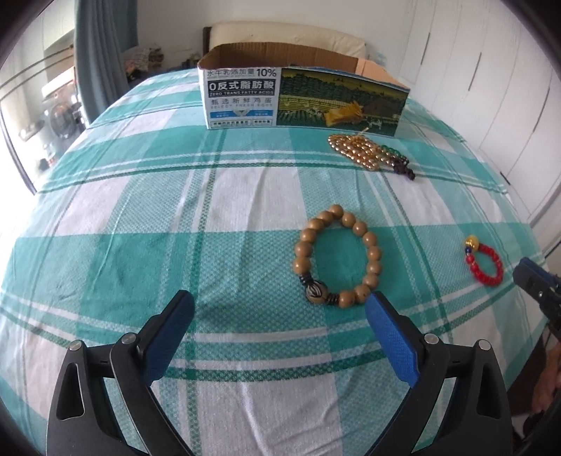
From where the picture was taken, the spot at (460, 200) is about 210 millimeters away.
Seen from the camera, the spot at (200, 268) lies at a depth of 131 millimeters.
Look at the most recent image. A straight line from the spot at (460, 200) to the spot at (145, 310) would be 352 millimeters long.
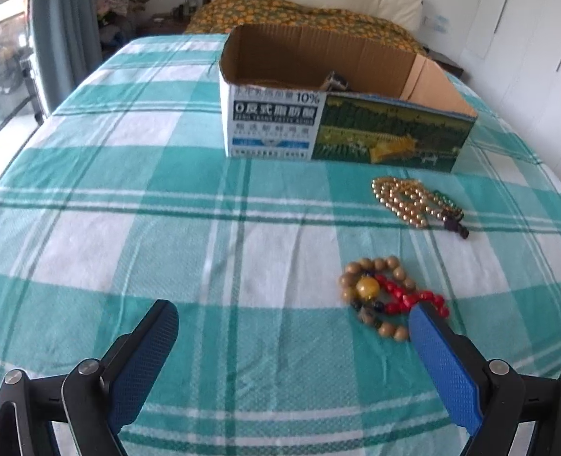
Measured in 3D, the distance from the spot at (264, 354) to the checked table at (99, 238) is 158 millimeters.
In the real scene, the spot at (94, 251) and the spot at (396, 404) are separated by 245 millimeters, point to point.
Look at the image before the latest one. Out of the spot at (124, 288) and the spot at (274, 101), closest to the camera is the spot at (124, 288).
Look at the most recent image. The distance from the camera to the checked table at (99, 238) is 214 millimeters.
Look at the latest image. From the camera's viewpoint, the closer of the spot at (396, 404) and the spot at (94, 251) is the spot at (396, 404).
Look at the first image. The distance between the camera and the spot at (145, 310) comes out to 109 millimeters.
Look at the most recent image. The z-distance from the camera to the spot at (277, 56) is 391 millimeters.
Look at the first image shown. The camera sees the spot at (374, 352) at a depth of 107 millimeters.
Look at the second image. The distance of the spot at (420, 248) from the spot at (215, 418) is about 213 millimeters.
